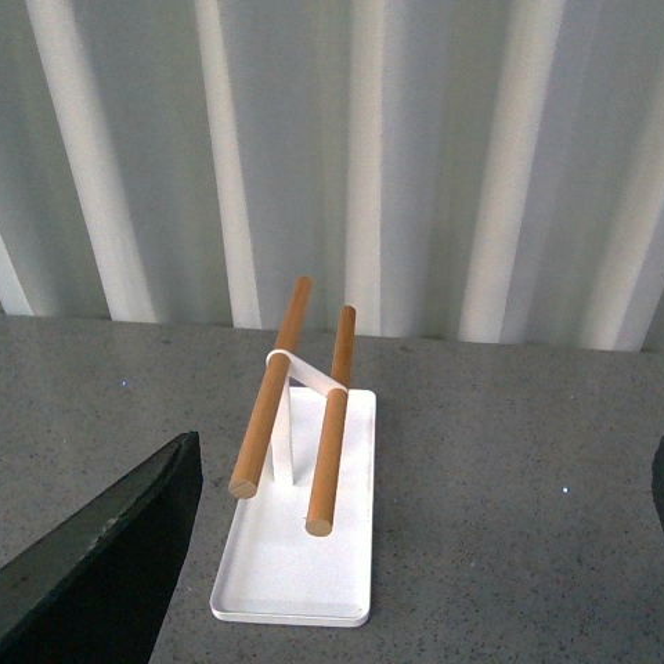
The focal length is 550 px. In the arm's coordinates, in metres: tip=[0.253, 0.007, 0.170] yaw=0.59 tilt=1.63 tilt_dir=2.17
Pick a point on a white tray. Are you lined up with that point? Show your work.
White tray: pixel (281, 574)
Going straight down, the gripper lands: below the picture
Gap right in the picture ≈ -0.067 m
Gap up in the picture ≈ 0.195 m
Picture right, in the arm's axes = (cos(yaw), sin(yaw)) = (cos(0.59), sin(0.59)) = (0.831, 0.556)
Picture up, in the arm's axes = (-sin(yaw), cos(yaw)) = (-0.556, 0.831)
Move = gap right × picture right + gap up × picture up = -0.067 × (0.831, 0.556) + 0.195 × (-0.556, 0.831) = (-0.164, 0.125) m
New position = tip + move = (0.253, 0.007) + (-0.164, 0.125) = (0.089, 0.132) m
Distance to move = √((-0.164)² + 0.125²) = 0.206 m
Lined up (within 0.02 m)? 0.206 ≥ 0.02, so no
